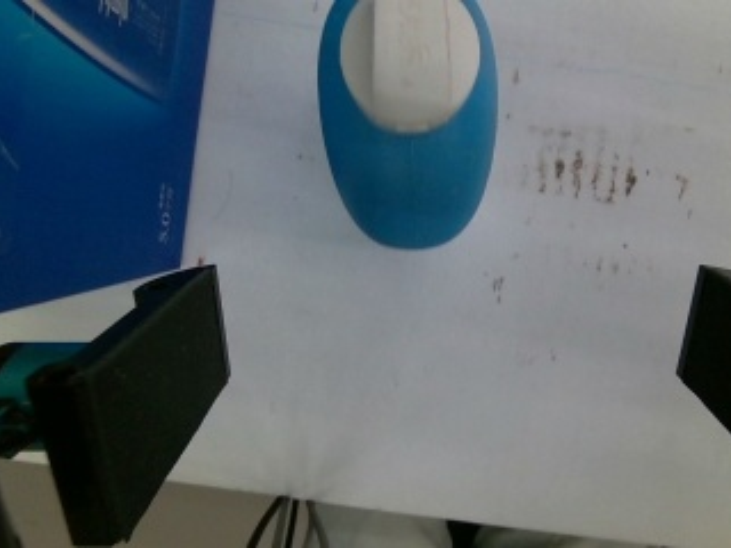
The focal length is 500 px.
Prompt: Say how far the spot at pixel (x=252, y=97) is from the spot at pixel (x=298, y=416). Answer in centimeters. Answer in a sentence.
Response: The segment joining the spot at pixel (x=252, y=97) and the spot at pixel (x=298, y=416) has a length of 20.2 cm.

Prompt: In this image, which is closer: the blue box at (x=62, y=147) or the spot at pixel (x=252, y=97)? Answer in a sentence.
Response: Looking at the blue box at (x=62, y=147) and the spot at pixel (x=252, y=97), what sits nearer the lens is the blue box at (x=62, y=147).

Prompt: how far away is the spot at pixel (x=298, y=416) from the camera in this shot
Answer in centimeters. Answer in a sentence.
Response: The spot at pixel (x=298, y=416) lies at roughly 32.8 cm from the camera.

Prompt: Order the spot at pixel (x=327, y=183) and the spot at pixel (x=462, y=74) by distance to the camera: which is closest? Answer in a sentence.
Response: The nearer to the camera, of the spot at pixel (x=327, y=183) and the spot at pixel (x=462, y=74), is the spot at pixel (x=462, y=74).

Prompt: distance from camera to the spot at pixel (x=357, y=345), in centimeters? Answer in a sentence.
Response: From the viewpoint of this photo, the spot at pixel (x=357, y=345) is 31.9 cm away.

Prompt: Which is the more faraway one, the spot at pixel (x=245, y=361) or the spot at pixel (x=60, y=190)? Answer in a sentence.
Response: Between the spot at pixel (x=245, y=361) and the spot at pixel (x=60, y=190), the object deeper in the scene is the spot at pixel (x=245, y=361).

Prompt: Can you estimate how far the blue box at (x=62, y=147) is from the spot at pixel (x=60, y=190), in centimeters? Reply in plain English.
Response: Straight-line distance, the spot at pixel (x=60, y=190) to the blue box at (x=62, y=147): 1.7 cm.

